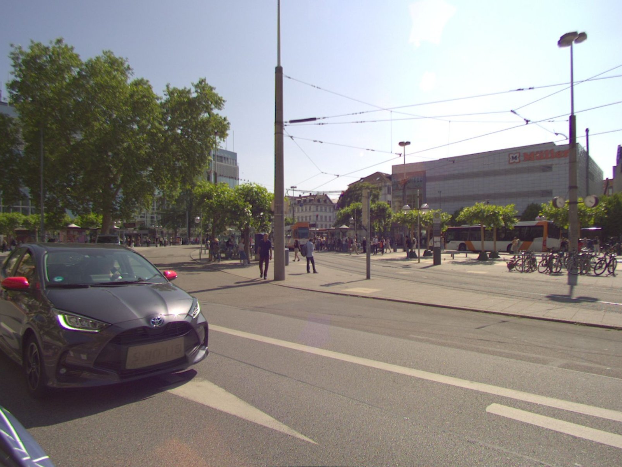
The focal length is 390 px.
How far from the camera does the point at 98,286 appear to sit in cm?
503

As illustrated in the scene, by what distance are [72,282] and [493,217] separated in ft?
86.0

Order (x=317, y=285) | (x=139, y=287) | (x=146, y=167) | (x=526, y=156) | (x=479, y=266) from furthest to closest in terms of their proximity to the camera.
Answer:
1. (x=526, y=156)
2. (x=146, y=167)
3. (x=479, y=266)
4. (x=317, y=285)
5. (x=139, y=287)

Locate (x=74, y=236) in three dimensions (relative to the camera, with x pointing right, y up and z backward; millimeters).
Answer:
(-26821, -330, -44495)

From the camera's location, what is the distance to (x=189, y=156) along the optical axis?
37.2 m

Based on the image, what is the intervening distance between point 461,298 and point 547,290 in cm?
469

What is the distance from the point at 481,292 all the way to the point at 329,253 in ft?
116

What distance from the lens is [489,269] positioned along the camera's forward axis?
24.1 metres

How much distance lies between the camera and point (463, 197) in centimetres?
6549

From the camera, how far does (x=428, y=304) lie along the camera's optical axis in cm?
1053

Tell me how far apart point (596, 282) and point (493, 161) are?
51840 mm

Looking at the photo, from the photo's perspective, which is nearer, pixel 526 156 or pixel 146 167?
pixel 146 167

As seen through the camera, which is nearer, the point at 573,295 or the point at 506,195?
the point at 573,295

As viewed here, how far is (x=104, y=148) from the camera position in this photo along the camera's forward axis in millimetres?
28922

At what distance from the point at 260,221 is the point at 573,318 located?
66.9ft

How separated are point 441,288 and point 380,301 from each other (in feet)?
16.1

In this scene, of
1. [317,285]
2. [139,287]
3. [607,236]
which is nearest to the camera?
[139,287]

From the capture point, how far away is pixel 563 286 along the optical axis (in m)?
14.9

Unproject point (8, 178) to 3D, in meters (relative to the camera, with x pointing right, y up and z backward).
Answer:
(-27.15, 4.83, -35.19)

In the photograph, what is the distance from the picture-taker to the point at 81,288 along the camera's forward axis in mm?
4984

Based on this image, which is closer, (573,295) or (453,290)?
(573,295)

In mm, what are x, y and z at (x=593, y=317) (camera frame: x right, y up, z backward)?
(6291, -1825, -8566)

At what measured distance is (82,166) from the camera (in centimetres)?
2990
